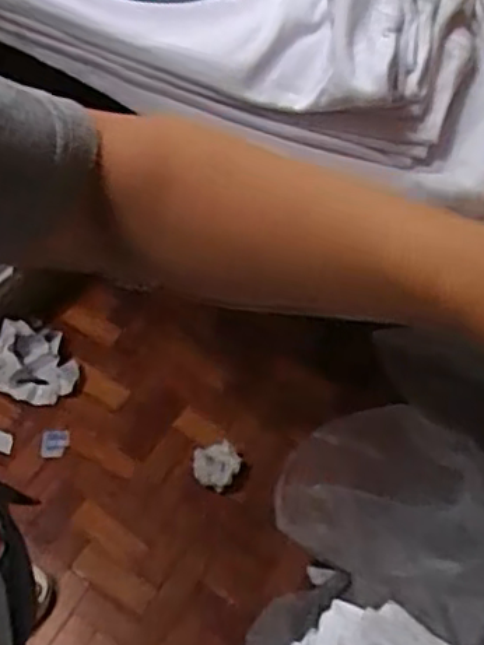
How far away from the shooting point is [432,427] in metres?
0.979

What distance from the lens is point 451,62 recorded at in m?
0.485

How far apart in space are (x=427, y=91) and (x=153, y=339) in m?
1.018

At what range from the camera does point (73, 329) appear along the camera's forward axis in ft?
4.915

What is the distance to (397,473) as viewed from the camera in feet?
3.429

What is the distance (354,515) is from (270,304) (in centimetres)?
78.2

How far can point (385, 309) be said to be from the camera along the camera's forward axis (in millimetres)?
303

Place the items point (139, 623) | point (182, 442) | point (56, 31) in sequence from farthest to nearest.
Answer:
point (182, 442) > point (139, 623) > point (56, 31)

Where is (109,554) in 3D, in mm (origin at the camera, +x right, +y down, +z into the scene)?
(-204, 354, 1288)

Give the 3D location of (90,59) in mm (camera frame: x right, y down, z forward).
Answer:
(-117, -201, 577)

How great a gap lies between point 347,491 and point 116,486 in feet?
1.431

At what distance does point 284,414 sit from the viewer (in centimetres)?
140.7

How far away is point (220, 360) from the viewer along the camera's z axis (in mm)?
1423

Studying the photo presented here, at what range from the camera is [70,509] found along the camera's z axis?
130.2 centimetres

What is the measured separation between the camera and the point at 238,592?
1.253 metres

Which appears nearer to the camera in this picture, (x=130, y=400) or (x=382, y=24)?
(x=382, y=24)

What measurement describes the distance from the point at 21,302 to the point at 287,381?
0.490m

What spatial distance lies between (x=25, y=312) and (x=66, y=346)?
112 millimetres

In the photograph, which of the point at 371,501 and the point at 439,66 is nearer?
the point at 439,66

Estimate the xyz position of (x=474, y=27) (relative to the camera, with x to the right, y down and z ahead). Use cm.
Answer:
(15.4, -19.3, 48.7)

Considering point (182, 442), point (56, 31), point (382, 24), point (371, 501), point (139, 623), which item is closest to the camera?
point (382, 24)

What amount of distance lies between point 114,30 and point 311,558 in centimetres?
93.9

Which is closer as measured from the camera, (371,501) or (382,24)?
(382,24)
